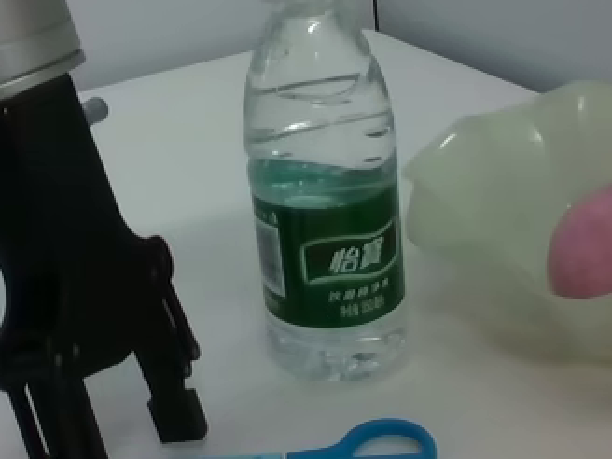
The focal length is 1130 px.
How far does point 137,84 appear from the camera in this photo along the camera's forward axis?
2.867ft

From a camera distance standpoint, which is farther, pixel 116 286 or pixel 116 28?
pixel 116 28

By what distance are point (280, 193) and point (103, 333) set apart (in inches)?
4.07

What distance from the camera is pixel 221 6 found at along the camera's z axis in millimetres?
920

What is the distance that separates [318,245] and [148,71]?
1.662 ft

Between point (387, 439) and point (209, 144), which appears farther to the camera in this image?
point (209, 144)

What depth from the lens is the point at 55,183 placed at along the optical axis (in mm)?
342

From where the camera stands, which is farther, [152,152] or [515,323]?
[152,152]

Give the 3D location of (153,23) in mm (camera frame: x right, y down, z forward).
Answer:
(-122, -167, 899)

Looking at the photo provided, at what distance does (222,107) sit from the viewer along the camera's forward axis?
804 mm

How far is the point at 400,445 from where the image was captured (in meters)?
0.434

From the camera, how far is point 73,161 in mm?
346

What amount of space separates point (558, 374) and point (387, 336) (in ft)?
0.227

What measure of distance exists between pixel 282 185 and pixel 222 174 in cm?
26.0

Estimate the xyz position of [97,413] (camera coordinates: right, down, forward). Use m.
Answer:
(-0.087, 0.077, 0.471)

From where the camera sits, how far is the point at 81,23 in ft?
2.862

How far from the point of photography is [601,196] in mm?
476

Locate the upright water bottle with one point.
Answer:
(327, 213)
